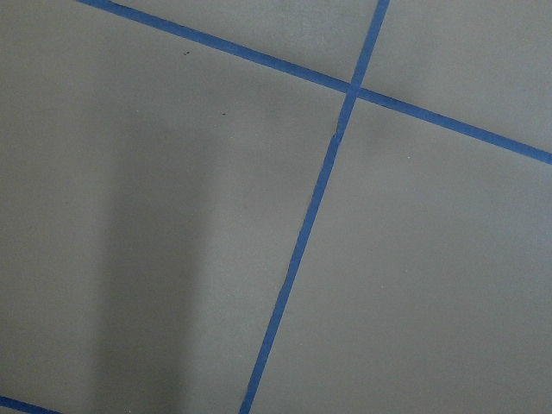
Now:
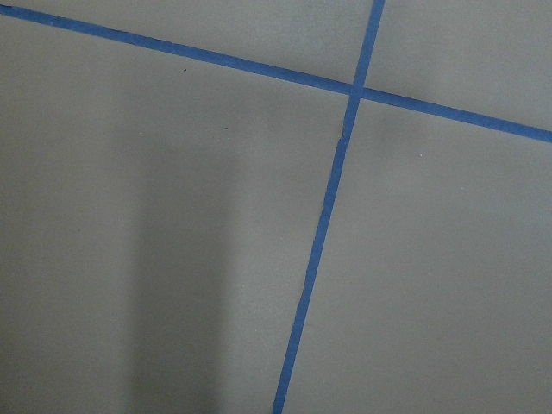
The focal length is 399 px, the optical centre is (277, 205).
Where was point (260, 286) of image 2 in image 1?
[244, 272]
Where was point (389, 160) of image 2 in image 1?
[378, 160]
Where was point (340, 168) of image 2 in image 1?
[331, 163]
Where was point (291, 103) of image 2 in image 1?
[289, 96]
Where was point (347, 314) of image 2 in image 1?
[325, 304]
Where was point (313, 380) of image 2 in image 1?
[288, 366]
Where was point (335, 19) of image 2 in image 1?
[339, 18]
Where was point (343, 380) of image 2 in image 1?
[316, 367]
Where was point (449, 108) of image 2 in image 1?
[439, 115]
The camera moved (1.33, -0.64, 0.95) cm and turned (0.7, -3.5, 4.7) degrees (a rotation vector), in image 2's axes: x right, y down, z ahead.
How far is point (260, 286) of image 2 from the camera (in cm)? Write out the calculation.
In image 1: (244, 272)
Lens distortion: small
Corrected for the turn = (244, 272) rotated by (-0.7, 3.5, -4.7) degrees = (274, 278)
Disparity in x = 274 - 260 = 14 px
Pixels from centre = 274 - 277 = -3 px
Depth = (focal length * move right - pixels from centre * move ahead) / disparity = (399 * 1.33 - (-3) * 0.95) / 14 = (530.67 - (-2.85)) / 14 = 533.52 / 14 = 38.1 cm
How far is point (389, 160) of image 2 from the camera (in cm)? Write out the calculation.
In image 1: (378, 160)
Lens distortion: small
Corrected for the turn = (378, 160) rotated by (-0.7, 3.5, -4.7) degrees = (400, 155)
Disparity in x = 400 - 389 = 11 px
Pixels from centre = 400 - 277 = 123 px
Depth = (focal length * move right - pixels from centre * move ahead) / disparity = (399 * 1.33 - 123 * 0.95) / 11 = (530.67 - 116.85) / 11 = 413.82 / 11 = 37.6 cm
